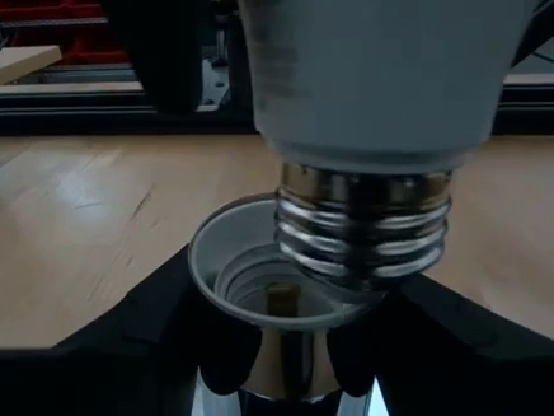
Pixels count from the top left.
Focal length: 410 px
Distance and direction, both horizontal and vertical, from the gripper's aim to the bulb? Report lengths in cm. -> 0.6 cm to the right, 5.6 cm up
